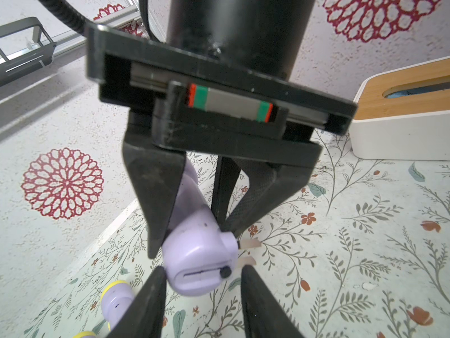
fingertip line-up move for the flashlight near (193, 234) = Left 0.3 inches / up 0.7 inches
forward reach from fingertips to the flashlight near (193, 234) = 0.3 inches
